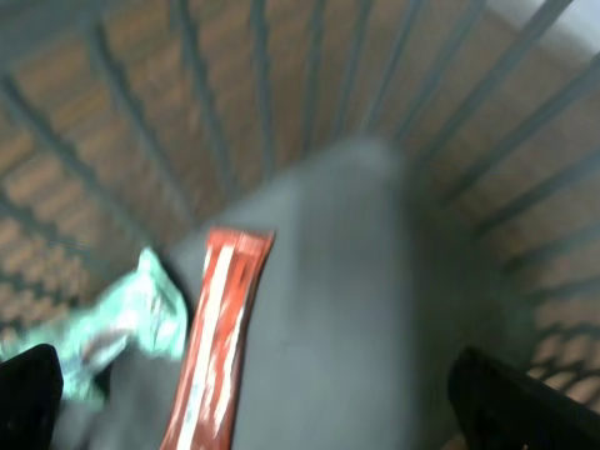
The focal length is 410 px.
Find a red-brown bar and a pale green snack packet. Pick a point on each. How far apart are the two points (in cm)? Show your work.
Red-brown bar: pixel (238, 249), depth ≈ 32.2 cm
Pale green snack packet: pixel (138, 313), depth ≈ 29.7 cm
Offset across the image ≈ 8.5 cm
Depth offset = 32.2 - 29.7 = 2.5 cm
Straight-line distance = sqrt(offset across the image^2 + depth offset^2) = sqrt(8.5^2 + 2.5^2) = 8.9 cm
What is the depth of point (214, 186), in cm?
29.5
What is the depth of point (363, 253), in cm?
32.6
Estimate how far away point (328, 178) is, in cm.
34.8
